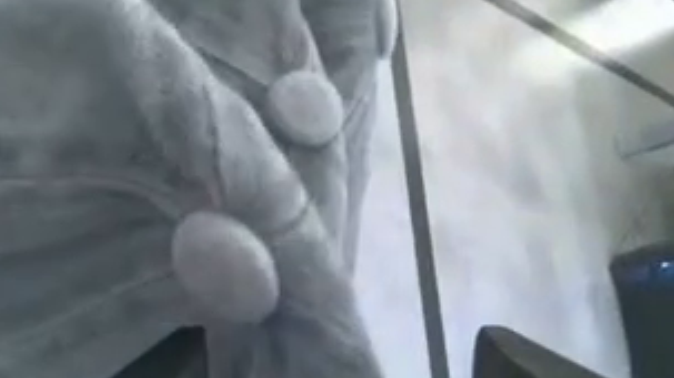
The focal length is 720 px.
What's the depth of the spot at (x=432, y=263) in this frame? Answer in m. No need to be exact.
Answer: 2.0 m.
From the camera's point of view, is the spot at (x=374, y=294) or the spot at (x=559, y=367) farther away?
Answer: The spot at (x=374, y=294) is the more distant one.
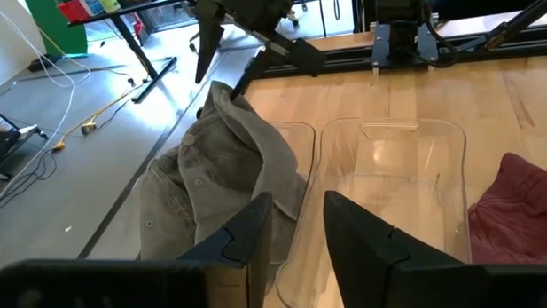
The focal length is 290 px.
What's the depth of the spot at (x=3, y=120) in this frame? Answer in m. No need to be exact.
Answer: 2.9 m.
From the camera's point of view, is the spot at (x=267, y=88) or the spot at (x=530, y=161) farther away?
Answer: The spot at (x=267, y=88) is the more distant one.
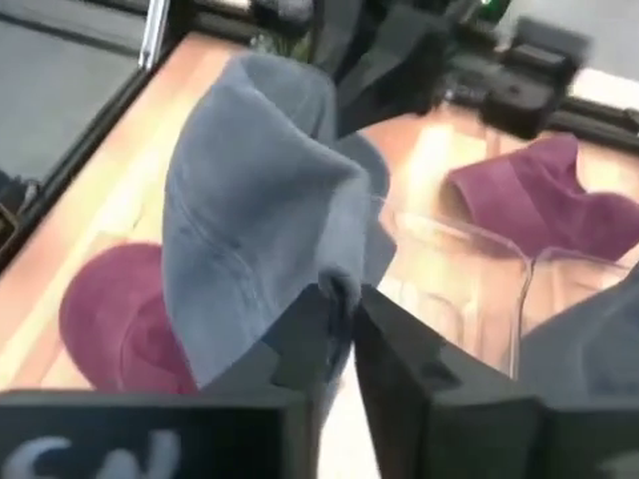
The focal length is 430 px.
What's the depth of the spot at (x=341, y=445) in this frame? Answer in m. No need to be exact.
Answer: 0.4 m.
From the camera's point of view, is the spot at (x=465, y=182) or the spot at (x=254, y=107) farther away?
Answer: The spot at (x=465, y=182) is the more distant one.
